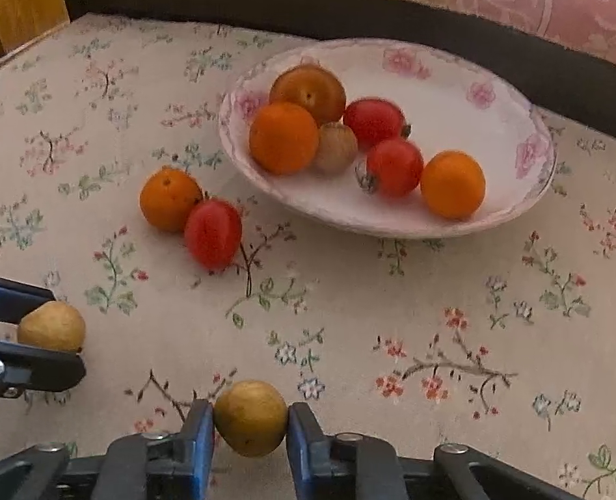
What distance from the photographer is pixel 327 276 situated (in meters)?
0.218

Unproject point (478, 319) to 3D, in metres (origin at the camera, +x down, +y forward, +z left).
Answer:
(0.029, 0.202, -0.075)

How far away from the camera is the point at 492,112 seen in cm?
27.6

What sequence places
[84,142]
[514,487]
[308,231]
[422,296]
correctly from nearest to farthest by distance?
[514,487]
[422,296]
[308,231]
[84,142]

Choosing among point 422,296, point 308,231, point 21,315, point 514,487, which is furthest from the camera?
point 308,231

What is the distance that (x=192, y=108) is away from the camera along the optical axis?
0.312 meters

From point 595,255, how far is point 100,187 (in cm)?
27.7

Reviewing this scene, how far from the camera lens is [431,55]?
0.986 feet

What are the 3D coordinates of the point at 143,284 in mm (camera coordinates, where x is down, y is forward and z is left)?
(15, 215, 76)

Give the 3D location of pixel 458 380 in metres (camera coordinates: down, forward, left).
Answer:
(0.051, 0.183, -0.062)

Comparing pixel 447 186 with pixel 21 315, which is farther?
pixel 447 186

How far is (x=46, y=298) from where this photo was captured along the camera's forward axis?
0.586ft

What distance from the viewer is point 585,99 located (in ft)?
0.971

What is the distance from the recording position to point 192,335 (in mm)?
197

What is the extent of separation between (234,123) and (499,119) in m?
0.156

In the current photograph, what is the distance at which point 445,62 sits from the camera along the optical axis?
0.297 meters

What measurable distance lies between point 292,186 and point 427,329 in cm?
9.6

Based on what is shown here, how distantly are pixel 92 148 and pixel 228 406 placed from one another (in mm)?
221

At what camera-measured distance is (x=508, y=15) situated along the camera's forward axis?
0.947 ft

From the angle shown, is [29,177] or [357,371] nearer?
[357,371]

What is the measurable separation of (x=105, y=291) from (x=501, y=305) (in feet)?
0.598

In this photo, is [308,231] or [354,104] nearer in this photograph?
[308,231]

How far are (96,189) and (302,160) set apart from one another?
121 mm
